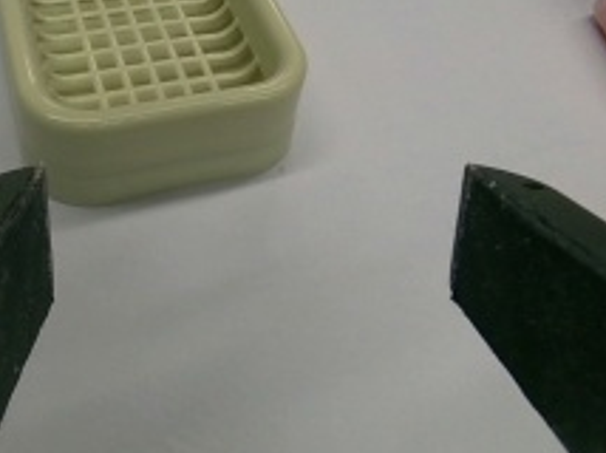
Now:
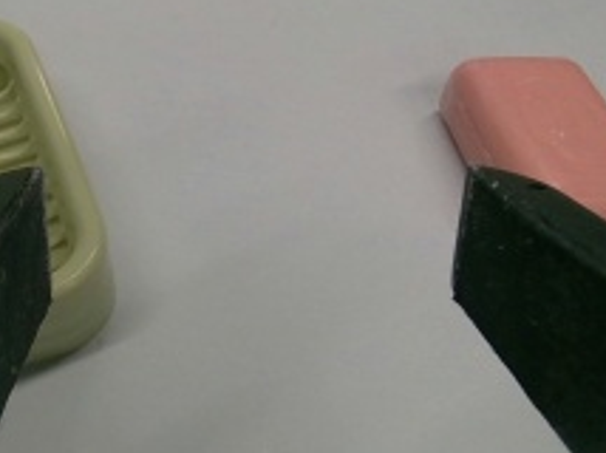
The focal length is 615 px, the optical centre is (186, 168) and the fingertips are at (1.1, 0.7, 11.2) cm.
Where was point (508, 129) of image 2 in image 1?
out of view
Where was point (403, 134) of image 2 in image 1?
[557, 30]
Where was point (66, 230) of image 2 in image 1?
[262, 60]
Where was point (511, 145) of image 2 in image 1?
out of view
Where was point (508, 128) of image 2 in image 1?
out of view
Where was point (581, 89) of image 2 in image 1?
out of view
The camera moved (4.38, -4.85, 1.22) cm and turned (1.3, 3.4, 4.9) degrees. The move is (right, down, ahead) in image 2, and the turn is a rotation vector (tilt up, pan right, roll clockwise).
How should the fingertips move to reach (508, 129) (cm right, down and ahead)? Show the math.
In image 1: out of view, so can't triangulate
Depth ≈ 21.4 cm
Right of the camera = (x − centre x) × depth / focal length = (508 − 186) × 21.4 / 615 = 11.2 cm
Down from the camera = (y − centre y) × depth / focal length = (129 − 168) × 21.4 / 615 = -1.4 cm
Offset = (right, down, depth) − fingertips = (11.2, -1.4, 21.4) − (1.1, 0.7, 11.2) = (10.1, -2.1, 10.2) cm
Would the fingertips close on that exact spot? no
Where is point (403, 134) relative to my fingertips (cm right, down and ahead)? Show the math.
In image 1: (557, 30)
Lens distortion: small
With the camera's turn undone = (557, 30) rotated by (-1.3, -3.4, -4.9) degrees = (495, 20)
Disparity in y = 20 − 134 = -114 px
Pixels from centre = 20 − 168 = -148 px
Depth = (focal length × move down − pixels from centre × move ahead) / disparity = (615 × (-4.85) − (-148) × 1.22) / (-114) = (-2982.75 − (-180.56)) / (-114) = -2802.19 / (-114) = 24.6 cm
Right of the camera = (x − centre x) × depth / focal length = (403 − 186) × 24.6 / 615 = 8.7 cm
Down from the camera = (y − centre y) × depth / focal length = (134 − 168) × 24.6 / 615 = -1.4 cm
Offset = (right, down, depth) − fingertips = (8.7, -1.4, 24.6) − (1.1, 0.7, 11.2) = (7.6, -2.1, 13.4) cm
Would the fingertips close on that exact spot? no
